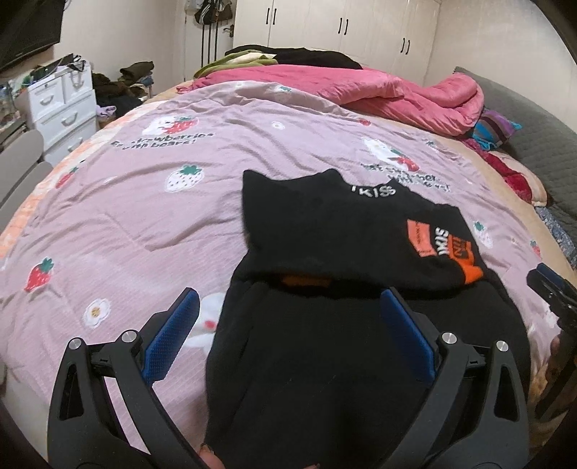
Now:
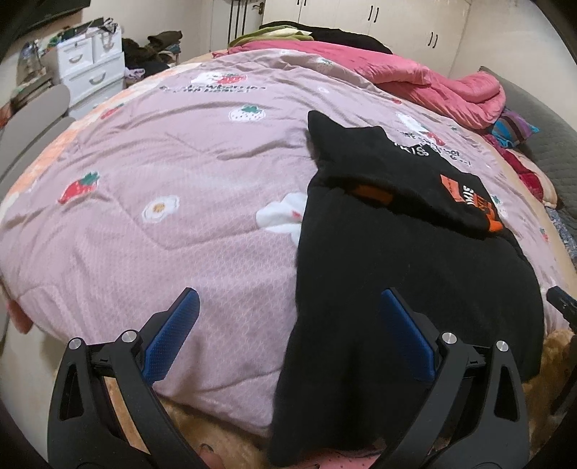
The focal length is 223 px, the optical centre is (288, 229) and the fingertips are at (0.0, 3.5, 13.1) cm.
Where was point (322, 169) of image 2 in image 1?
[248, 257]
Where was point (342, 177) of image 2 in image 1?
[263, 272]
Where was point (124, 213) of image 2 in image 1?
[72, 312]
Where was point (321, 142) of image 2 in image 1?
[250, 216]
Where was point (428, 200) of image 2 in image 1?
[379, 274]
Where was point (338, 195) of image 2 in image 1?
[259, 293]
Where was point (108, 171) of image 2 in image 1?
[58, 260]
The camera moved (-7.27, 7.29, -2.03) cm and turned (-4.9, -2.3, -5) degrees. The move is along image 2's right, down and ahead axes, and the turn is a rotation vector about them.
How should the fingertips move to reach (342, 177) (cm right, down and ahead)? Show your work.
Match in image 1: (263, 272)
Lens distortion: small
Without the rotation = (263, 272) rotated by (4.9, 2.3, 5) degrees = (270, 250)
Parallax in y = 250 - 177 = 73 px
Pixels from centre = 250 - 229 = 21 px
Depth = (focal length * move down - pixels from centre * move ahead) / parallax = (223 * 7.29 - 21 * (-2.03)) / 73 = (1625.67 - (-42.63)) / 73 = 1668.3 / 73 = 22.9 cm
Right of the camera: about 5.8 cm
Down from the camera: about -5.6 cm
Offset = (right, down, depth) - fingertips = (5.8, -5.6, 22.9) - (0.0, 3.5, 13.1) = (5.8, -9.1, 9.8) cm
Between the fingers? no
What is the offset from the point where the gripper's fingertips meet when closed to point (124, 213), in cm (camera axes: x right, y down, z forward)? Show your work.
Match in image 1: (72, 312)
Lens distortion: too large to triangulate
Depth: about 17.4 cm
Right of the camera: about -16.0 cm
Down from the camera: about -1.6 cm
Offset = (right, down, depth) - fingertips = (-16.0, -1.6, 17.4) - (0.0, 3.5, 13.1) = (-16.0, -5.1, 4.3) cm
Between the fingers? no
